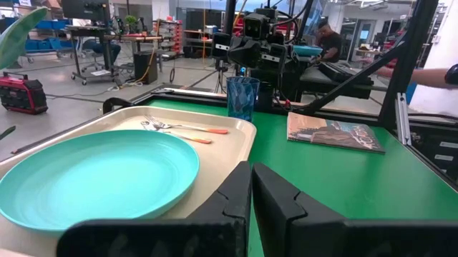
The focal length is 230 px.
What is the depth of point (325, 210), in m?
0.06
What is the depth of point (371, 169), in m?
0.45
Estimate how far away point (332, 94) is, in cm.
67.4
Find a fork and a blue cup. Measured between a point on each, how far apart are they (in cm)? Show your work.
Fork: pixel (164, 126), depth ≈ 56.8 cm
Blue cup: pixel (242, 85), depth ≈ 57.8 cm
Difference across the image ≈ 21.5 cm
Depth difference = 57.8 - 56.8 = 1.0 cm
Straight-line distance = √(difference across the image² + depth difference²) = √(21.5² + 1.0²) = 21.5 cm
